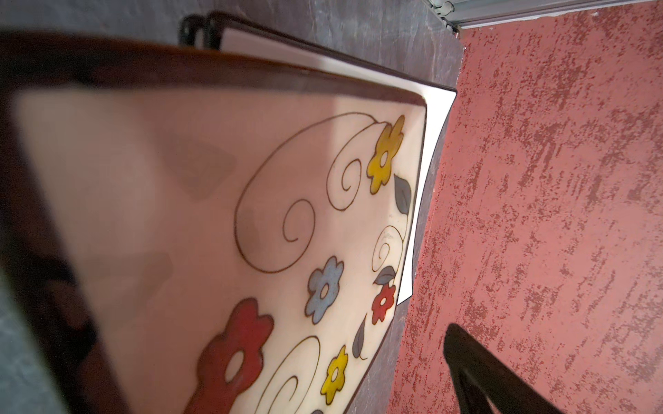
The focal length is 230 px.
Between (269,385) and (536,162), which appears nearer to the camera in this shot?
(269,385)

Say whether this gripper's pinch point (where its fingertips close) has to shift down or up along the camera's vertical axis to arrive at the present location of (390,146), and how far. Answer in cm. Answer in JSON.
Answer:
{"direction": "up", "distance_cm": 8.5}

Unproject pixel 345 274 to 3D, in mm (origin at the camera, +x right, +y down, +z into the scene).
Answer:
(10, 39, 140)

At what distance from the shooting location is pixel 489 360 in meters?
0.072

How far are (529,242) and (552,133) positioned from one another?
140 millimetres

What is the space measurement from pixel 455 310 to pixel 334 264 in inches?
15.84

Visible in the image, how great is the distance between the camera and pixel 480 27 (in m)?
0.323

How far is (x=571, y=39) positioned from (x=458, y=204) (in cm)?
22.3

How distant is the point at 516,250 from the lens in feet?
1.129

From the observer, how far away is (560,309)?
1.062 feet

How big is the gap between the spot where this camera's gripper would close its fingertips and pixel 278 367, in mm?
33

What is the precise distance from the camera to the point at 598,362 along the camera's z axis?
0.308 meters

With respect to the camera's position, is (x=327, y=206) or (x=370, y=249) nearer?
(x=327, y=206)

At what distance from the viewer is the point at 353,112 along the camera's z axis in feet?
0.356

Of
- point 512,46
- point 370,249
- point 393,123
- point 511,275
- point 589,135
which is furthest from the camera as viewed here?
point 511,275

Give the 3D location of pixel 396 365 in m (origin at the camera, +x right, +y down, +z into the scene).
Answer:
(0.159, 0.349, 0.544)

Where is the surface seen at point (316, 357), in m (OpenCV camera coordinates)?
(-0.007, 0.082, 0.134)

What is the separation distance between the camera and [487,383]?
0.229ft

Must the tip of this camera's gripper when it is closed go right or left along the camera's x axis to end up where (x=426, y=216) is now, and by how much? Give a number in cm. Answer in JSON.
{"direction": "right", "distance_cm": 16.2}

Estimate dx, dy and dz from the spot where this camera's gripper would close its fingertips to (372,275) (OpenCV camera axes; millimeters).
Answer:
(33, -2, 81)

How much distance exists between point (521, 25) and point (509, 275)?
1.057 feet

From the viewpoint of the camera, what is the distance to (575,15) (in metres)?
0.266

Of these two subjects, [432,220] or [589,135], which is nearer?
[589,135]

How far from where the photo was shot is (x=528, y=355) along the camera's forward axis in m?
0.360

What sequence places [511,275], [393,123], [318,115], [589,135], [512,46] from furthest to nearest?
[511,275]
[512,46]
[589,135]
[393,123]
[318,115]

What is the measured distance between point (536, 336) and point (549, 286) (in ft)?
0.266

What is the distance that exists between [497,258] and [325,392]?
13.35 inches
